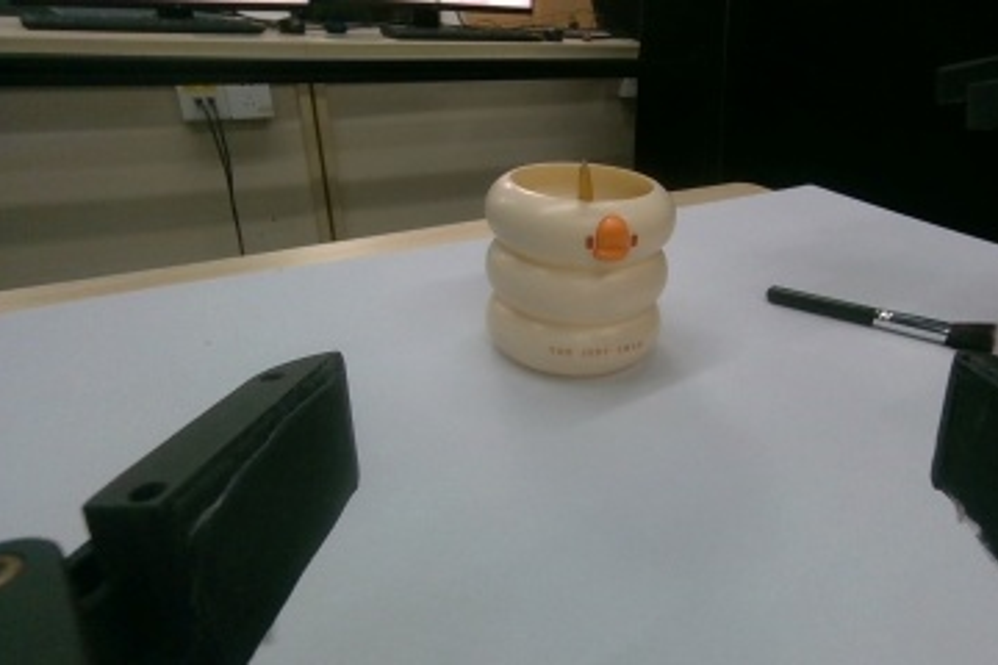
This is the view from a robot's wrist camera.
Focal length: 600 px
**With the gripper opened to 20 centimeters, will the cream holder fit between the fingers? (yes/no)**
yes

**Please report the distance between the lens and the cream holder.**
30 centimeters

